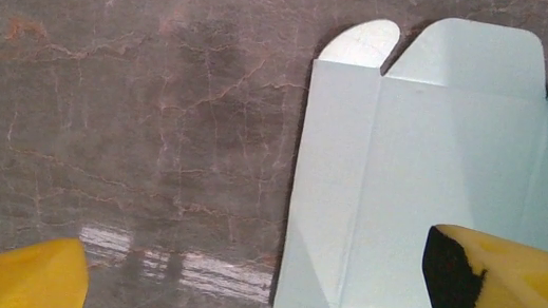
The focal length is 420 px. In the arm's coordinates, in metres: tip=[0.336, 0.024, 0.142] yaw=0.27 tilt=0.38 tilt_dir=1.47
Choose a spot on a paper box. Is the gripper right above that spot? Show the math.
Paper box: pixel (451, 138)
Spot straight below the gripper: (220, 136)
Gap right in the image ≈ 0.132 m
Gap up in the image ≈ -0.006 m
Image right, in the arm's axes = (cos(yaw), sin(yaw)) = (cos(0.27), sin(0.27)) = (0.964, 0.267)
Image up, in the arm's axes = (-sin(yaw), cos(yaw)) = (-0.267, 0.964)
Move = gap right × image right + gap up × image up = 0.132 × (0.964, 0.267) + (-0.006) × (-0.267, 0.964) = (0.129, 0.029) m
Goal = tip + move = (0.336, 0.024) + (0.129, 0.029) = (0.465, 0.053) m
Length of the move = √(0.129² + 0.029²) = 0.132 m
Lined up (within 0.02 m)? 0.132 ≥ 0.02, so no
